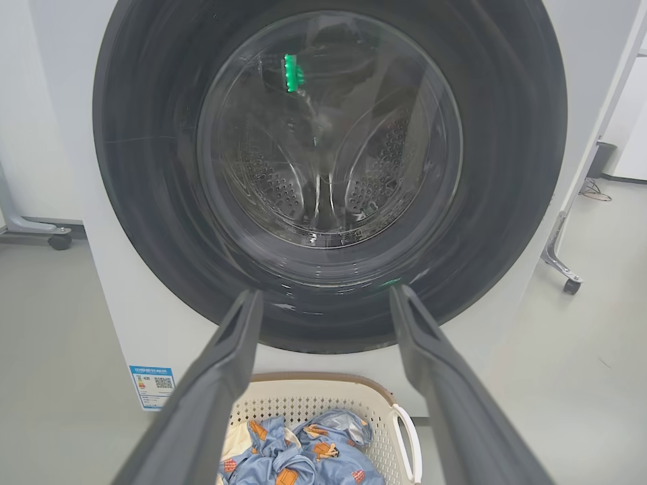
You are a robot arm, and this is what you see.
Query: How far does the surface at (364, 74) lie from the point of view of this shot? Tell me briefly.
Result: Looks like 0.355 meters.
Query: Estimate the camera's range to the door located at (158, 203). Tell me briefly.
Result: Its depth is about 0.372 meters.
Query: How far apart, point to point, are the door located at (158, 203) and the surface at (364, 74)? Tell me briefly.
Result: Just about 0.267 meters.
